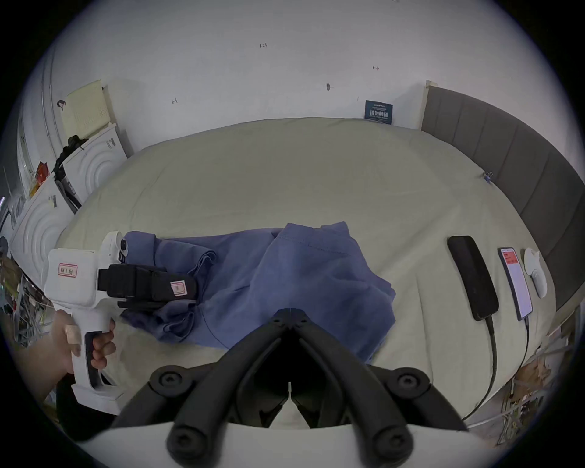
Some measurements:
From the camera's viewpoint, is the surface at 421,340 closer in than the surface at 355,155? Yes
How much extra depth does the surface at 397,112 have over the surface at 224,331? 0.586m
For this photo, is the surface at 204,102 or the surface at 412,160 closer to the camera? The surface at 412,160
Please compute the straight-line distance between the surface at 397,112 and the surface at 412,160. 0.677m
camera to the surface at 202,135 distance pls 0.747m
